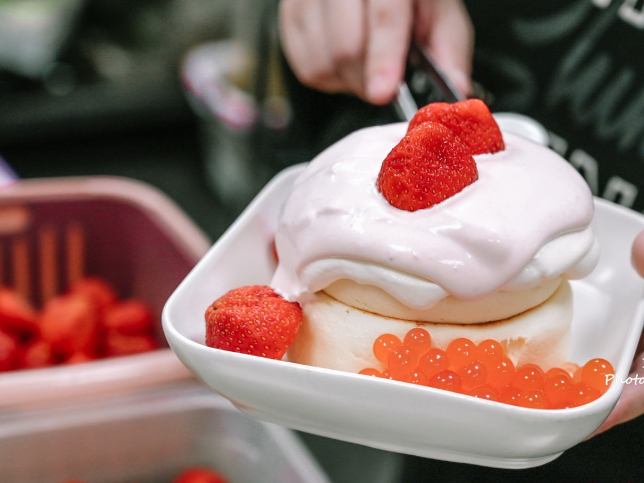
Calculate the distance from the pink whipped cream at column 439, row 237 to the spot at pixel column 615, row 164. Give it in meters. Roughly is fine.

0.21 meters.

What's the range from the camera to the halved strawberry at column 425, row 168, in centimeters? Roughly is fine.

39 centimeters.

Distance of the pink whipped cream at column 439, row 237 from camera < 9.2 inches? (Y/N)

N.

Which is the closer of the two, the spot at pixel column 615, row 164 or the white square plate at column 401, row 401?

The white square plate at column 401, row 401.

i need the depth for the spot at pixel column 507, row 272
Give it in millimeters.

386 millimeters.

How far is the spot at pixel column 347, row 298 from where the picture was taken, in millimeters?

413 millimeters.

